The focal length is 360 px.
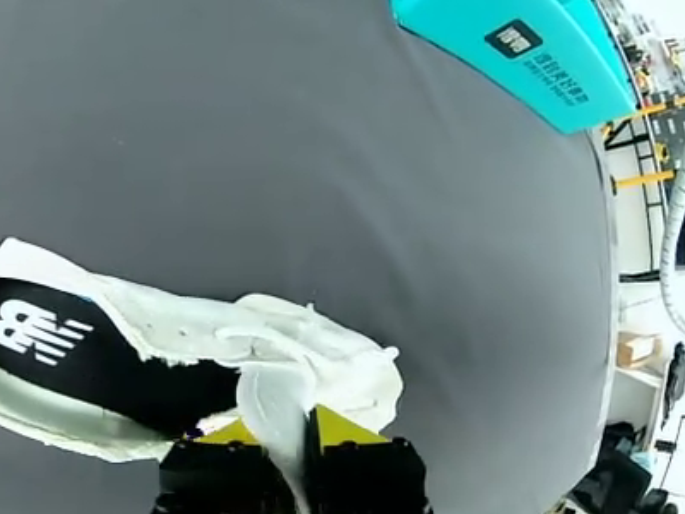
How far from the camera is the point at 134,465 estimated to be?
0.589ft

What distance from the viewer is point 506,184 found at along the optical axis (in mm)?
398

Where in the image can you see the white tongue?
(274, 415)

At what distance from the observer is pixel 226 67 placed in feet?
0.777

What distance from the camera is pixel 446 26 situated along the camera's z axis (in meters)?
0.332

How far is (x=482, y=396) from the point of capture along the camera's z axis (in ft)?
1.146

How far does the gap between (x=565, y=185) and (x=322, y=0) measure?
456mm

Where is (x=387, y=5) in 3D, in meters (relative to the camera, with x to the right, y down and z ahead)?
(0.061, -0.284, 0.335)

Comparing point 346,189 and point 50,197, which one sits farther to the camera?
point 346,189

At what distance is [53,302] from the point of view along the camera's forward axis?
0.446 ft

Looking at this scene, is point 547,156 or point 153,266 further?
point 547,156

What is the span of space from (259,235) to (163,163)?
3.24 inches

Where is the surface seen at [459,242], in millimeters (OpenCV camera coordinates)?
(116, -15, 341)

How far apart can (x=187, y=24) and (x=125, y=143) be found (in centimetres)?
11.4

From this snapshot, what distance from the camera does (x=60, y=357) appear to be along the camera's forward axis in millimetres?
138

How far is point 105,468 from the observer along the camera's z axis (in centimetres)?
16.9

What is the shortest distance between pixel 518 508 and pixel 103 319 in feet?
1.932

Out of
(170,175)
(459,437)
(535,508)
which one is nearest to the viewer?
(170,175)
